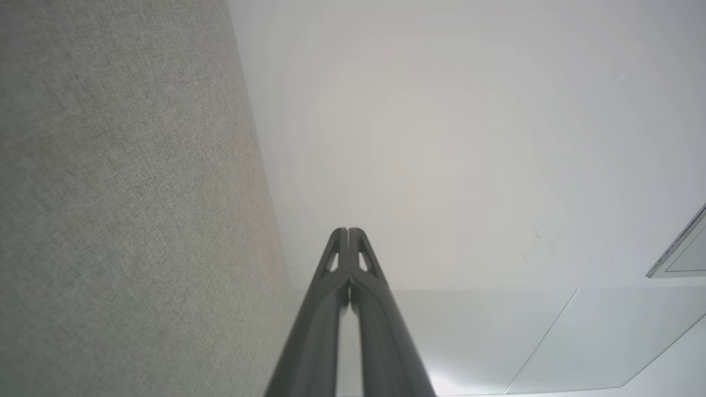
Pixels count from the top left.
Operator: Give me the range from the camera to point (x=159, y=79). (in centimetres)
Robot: 18.3 cm
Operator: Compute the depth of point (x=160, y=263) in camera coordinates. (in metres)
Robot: 0.178 m
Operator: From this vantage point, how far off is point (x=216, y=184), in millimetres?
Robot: 254 mm
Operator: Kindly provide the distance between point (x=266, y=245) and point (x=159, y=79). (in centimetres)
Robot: 25.8 cm
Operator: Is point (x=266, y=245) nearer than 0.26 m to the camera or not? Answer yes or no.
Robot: No
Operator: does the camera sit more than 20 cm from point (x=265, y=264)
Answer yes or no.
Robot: Yes
